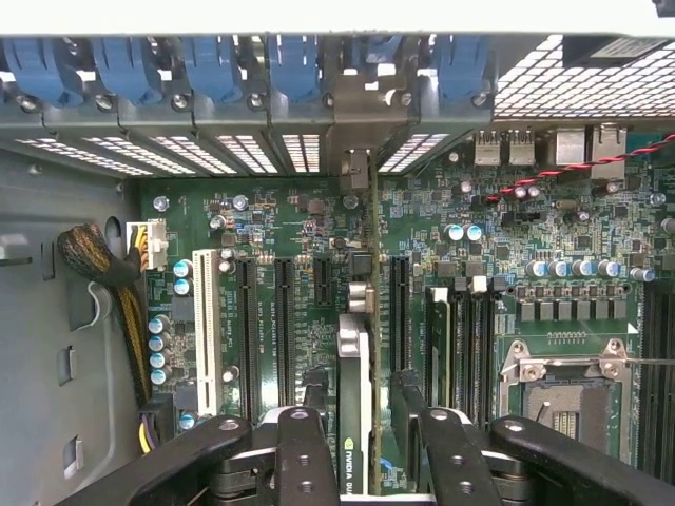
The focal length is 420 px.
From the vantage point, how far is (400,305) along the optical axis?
8.76 inches

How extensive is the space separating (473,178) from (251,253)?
125mm

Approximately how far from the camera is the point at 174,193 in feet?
0.717

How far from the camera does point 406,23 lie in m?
0.073

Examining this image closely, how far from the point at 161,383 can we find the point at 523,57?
0.217 meters

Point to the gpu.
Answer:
(355, 401)

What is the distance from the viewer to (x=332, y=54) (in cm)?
10.9

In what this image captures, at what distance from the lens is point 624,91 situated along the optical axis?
0.153 metres

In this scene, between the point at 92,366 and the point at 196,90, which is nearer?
the point at 196,90

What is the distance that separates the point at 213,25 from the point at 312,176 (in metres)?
0.149

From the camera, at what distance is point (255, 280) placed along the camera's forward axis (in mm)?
222

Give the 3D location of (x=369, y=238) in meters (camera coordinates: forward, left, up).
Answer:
(0.204, -0.016, 0.010)

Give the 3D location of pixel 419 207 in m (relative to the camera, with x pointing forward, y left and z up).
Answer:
(0.224, -0.045, 0.027)

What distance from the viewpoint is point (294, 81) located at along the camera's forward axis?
0.102 m

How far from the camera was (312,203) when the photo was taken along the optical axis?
0.221 meters

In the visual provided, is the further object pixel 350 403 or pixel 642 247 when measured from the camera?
pixel 642 247

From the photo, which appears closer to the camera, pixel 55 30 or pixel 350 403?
pixel 55 30

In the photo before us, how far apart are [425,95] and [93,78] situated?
0.088 m
